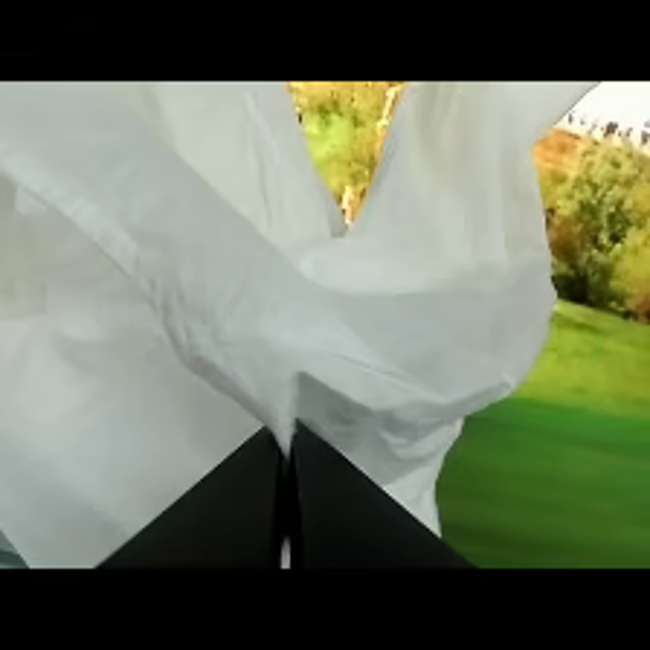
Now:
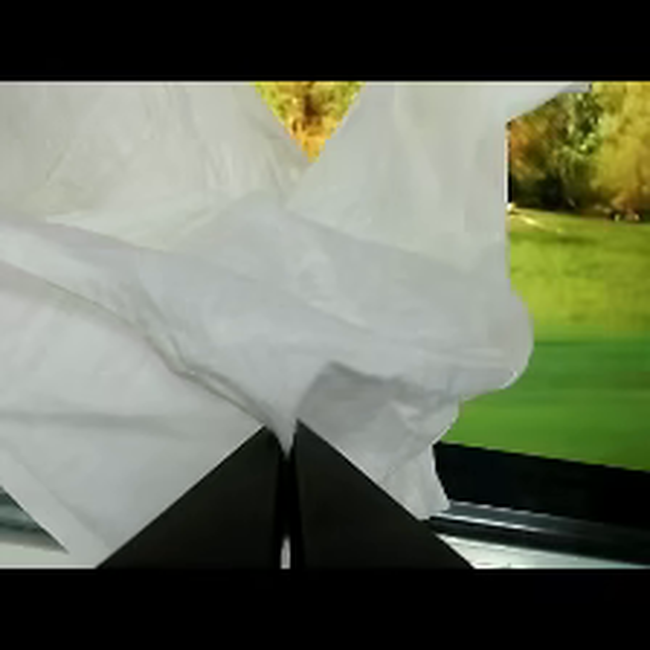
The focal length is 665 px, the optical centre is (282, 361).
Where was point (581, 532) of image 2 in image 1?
out of view
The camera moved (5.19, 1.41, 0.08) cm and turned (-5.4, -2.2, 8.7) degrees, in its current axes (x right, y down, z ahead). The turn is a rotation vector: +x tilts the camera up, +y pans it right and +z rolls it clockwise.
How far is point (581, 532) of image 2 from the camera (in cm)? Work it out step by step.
Match in image 1: out of view, so can't triangulate
Depth by eye ~ 40.4 cm
